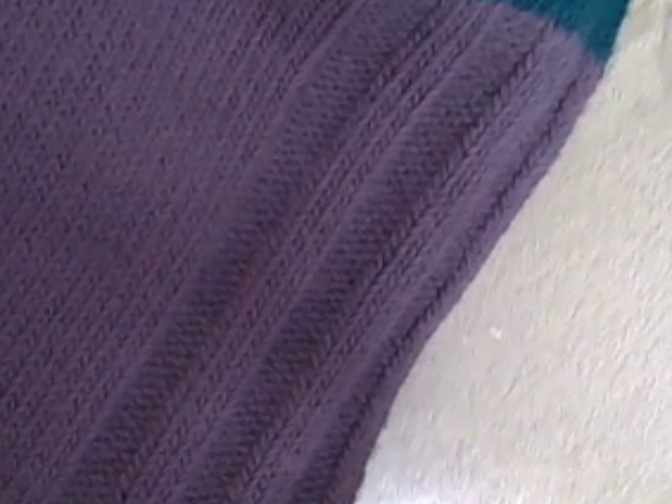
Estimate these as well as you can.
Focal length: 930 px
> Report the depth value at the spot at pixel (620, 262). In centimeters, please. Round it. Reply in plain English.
14 cm or so.
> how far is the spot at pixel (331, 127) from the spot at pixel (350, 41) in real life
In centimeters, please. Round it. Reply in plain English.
Somewhere around 1 cm.
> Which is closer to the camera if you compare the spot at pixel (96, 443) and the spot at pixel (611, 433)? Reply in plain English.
The closer one is the spot at pixel (96, 443).
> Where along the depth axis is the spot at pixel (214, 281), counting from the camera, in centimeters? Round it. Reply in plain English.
Roughly 10 cm.
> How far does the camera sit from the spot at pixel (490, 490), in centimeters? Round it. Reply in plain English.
I'd say 13 cm.
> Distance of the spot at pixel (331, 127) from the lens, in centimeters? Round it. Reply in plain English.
The spot at pixel (331, 127) sits about 10 cm away.
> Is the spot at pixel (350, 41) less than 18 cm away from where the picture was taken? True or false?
true
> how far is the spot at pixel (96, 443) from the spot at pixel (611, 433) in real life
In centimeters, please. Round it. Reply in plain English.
That's roughly 8 cm.
